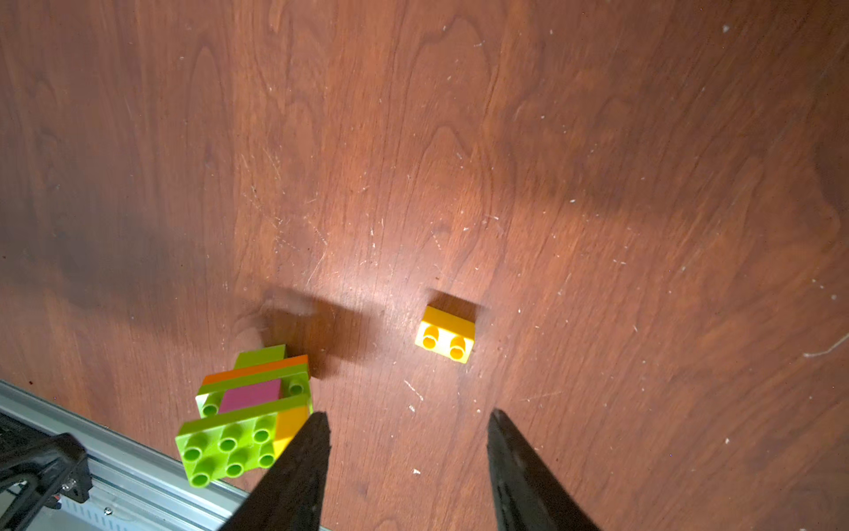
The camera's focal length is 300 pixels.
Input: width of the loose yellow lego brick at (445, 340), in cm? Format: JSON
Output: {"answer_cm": 3.2}
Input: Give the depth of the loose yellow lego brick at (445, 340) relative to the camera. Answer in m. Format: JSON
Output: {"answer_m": 0.170}
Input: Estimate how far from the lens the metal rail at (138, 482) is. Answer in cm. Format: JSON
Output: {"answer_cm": 33.2}
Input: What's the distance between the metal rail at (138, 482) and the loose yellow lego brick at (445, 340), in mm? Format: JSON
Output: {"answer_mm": 409}
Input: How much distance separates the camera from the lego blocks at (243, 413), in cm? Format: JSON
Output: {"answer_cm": 16.5}
